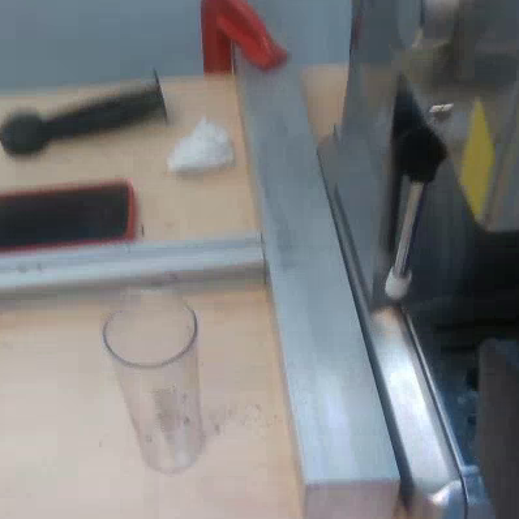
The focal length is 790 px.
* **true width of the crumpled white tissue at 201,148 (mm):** 50
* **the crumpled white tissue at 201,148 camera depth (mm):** 669
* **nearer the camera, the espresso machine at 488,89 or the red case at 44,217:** espresso machine
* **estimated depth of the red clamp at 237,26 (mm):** 708
